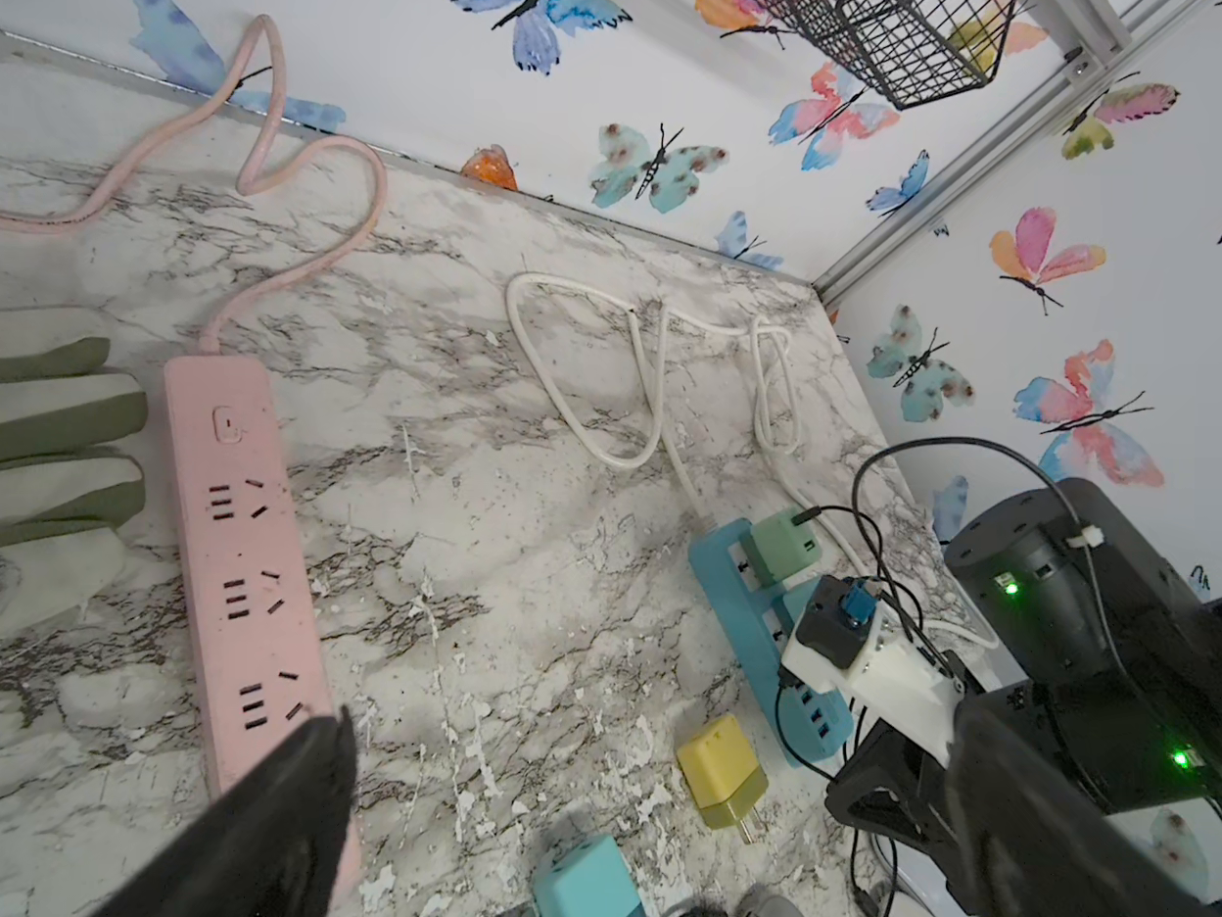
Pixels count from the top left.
So the gripper opens to 1.9 centimeters. Is the yellow charger block at (719, 761) narrow enough for it?
nope
Keeping the teal power strip where it is, which way must the teal charger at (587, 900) be moved to reach it, right or left?
right
Which direction in the image, down or up, should the teal charger be moved toward the yellow charger block at (719, 761)?
up
Quick one: is the teal charger farther from the lens than the teal power strip, or closer?
closer
